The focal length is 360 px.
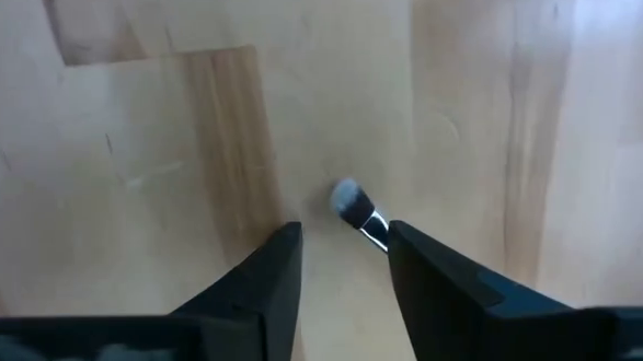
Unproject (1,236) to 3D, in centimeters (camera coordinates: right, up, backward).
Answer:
(-7.8, -1.4, -8.5)

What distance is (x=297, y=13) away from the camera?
0.090 meters

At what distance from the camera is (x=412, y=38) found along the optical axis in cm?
10.1

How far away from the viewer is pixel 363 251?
118 millimetres

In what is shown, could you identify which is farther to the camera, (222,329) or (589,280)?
(589,280)

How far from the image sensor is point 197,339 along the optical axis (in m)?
0.034

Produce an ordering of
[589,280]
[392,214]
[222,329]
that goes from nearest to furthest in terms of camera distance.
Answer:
[222,329] → [392,214] → [589,280]

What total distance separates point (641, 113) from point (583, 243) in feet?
0.182

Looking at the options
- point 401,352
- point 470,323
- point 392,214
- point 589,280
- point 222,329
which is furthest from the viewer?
point 589,280

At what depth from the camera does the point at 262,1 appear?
8.7 centimetres

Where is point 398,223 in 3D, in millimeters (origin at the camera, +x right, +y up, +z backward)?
(22, -12, -104)

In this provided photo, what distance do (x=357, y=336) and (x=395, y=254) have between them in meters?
0.049

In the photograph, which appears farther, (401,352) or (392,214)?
(401,352)

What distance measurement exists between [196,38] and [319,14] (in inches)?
1.24

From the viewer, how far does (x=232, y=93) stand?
91mm

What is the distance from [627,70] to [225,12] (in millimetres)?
140

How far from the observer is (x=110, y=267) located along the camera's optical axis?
0.312 ft

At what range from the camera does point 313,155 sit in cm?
10.3

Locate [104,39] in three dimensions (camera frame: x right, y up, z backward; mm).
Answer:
(-49, 32, -79)

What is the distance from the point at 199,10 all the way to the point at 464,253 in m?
0.116

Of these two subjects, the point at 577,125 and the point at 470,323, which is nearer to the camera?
the point at 470,323

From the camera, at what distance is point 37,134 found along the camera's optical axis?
8.1 centimetres

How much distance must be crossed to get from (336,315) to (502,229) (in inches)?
2.73
